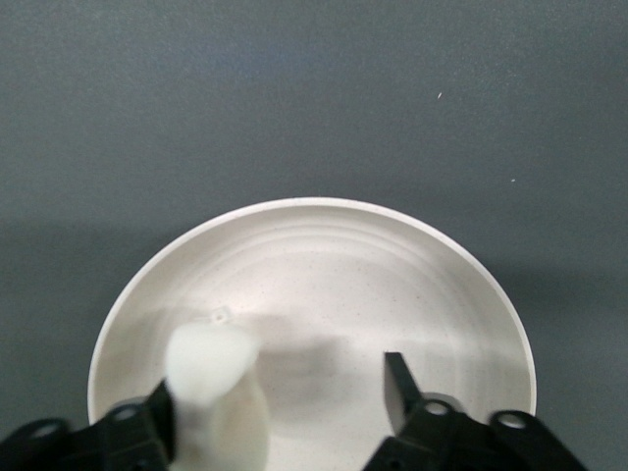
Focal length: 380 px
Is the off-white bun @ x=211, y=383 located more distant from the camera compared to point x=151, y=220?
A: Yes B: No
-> B
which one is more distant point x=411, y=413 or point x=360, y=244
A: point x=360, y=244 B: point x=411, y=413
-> A
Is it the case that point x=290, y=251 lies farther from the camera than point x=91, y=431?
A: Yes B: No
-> A
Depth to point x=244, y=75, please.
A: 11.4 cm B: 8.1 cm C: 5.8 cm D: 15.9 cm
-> D
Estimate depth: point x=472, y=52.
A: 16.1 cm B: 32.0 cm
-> A
